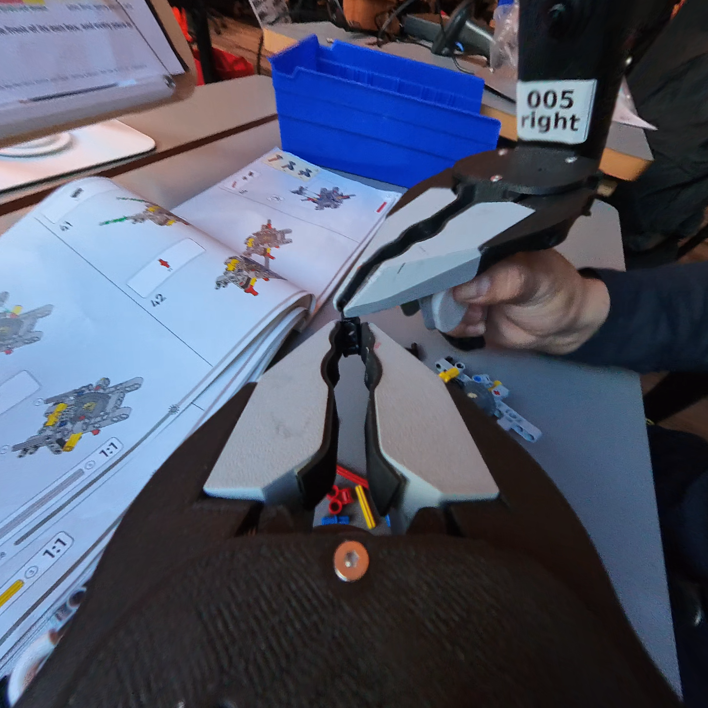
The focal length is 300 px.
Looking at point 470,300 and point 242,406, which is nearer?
point 242,406

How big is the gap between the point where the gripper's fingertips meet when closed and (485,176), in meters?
0.11

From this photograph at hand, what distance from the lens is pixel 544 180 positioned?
15.0cm

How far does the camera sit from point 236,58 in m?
1.96

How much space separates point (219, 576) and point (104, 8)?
48.7 centimetres

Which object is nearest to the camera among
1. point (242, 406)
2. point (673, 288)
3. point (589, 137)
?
point (242, 406)

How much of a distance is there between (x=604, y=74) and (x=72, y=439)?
326mm

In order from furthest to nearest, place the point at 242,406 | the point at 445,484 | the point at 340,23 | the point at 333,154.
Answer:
the point at 340,23
the point at 333,154
the point at 242,406
the point at 445,484

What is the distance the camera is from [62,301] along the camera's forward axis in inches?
7.87

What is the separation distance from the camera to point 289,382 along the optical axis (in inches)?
3.73

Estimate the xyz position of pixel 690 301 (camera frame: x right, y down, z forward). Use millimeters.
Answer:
(261, -41, 230)

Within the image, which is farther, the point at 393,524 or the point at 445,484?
the point at 393,524

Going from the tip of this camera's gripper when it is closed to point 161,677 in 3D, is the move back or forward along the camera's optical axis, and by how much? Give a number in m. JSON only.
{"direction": "back", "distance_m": 0.114}

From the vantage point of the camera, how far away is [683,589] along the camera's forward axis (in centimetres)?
18.4

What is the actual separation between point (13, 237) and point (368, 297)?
268mm

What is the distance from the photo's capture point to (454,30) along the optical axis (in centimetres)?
66.2

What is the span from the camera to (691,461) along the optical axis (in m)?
0.24

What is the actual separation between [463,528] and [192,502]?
0.182ft

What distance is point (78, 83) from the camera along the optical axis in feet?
0.88

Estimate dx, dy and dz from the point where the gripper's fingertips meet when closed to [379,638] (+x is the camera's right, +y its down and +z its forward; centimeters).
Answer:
(0.4, 5.5, -11.0)

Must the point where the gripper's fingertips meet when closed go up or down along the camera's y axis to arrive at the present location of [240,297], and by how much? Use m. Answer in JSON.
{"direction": "up", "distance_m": 0.024}

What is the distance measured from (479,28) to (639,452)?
2.908 feet

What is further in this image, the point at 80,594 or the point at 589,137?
the point at 589,137

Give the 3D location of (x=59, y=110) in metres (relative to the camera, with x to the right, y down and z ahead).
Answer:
(-0.249, -0.206, 0.251)

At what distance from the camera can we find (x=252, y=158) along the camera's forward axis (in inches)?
16.15

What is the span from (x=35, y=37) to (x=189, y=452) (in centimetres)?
40.1

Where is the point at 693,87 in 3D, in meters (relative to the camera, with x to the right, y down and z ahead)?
(0.883, -0.692, 0.772)
